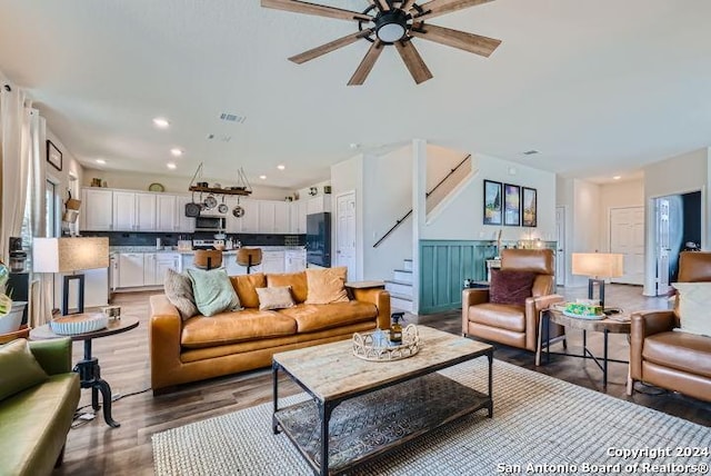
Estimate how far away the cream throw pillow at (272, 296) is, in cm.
336.0
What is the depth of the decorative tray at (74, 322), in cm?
202.5
